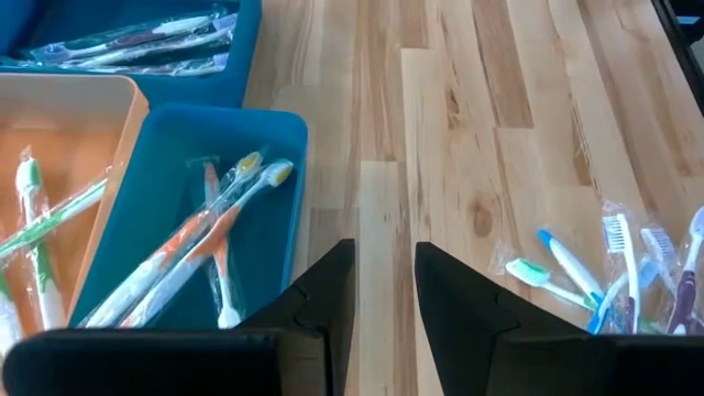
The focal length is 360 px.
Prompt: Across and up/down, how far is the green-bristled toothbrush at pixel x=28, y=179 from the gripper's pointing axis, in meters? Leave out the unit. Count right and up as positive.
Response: -0.290, -0.031

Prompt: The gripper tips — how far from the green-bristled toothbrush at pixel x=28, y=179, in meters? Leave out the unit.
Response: 0.349

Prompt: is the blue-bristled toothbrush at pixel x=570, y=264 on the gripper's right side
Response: Yes

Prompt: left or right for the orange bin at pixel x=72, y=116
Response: left

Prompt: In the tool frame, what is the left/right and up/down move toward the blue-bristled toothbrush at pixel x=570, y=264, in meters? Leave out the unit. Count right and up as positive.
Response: 0.168, -0.093

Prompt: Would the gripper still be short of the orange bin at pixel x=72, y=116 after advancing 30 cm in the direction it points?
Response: No

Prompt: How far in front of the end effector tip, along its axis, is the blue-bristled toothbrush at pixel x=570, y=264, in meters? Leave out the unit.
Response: 0.160

